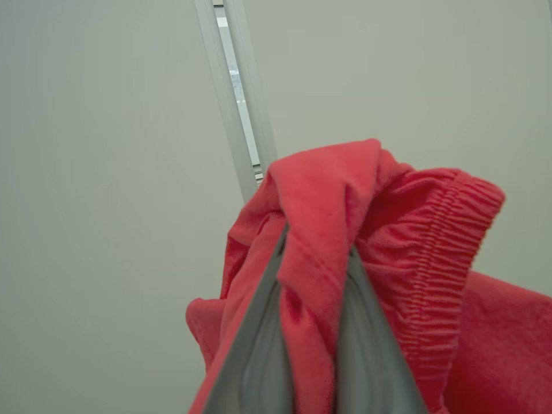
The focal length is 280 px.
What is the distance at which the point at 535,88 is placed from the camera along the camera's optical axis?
2.261 feet

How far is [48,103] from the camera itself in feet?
1.525

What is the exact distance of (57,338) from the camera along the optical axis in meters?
0.491

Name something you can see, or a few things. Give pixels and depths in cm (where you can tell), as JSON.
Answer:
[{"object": "red garment", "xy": [426, 241]}, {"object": "pale wall panel", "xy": [81, 172], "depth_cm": 48.3}]

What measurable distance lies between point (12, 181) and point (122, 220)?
0.557ft

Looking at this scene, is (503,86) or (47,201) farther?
(503,86)

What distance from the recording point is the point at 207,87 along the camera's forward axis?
51.5cm

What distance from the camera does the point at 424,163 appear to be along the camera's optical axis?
0.623m

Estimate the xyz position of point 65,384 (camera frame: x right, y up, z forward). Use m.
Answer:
(-0.356, -0.302, 0.497)

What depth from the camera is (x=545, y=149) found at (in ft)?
2.347

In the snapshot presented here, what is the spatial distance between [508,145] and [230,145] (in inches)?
28.65

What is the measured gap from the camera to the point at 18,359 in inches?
18.86

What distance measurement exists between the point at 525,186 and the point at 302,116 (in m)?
0.680

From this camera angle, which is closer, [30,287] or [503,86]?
[30,287]

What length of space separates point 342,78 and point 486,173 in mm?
454

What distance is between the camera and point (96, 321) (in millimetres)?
503

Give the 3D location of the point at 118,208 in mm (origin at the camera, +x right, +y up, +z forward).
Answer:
(-266, -2, 500)
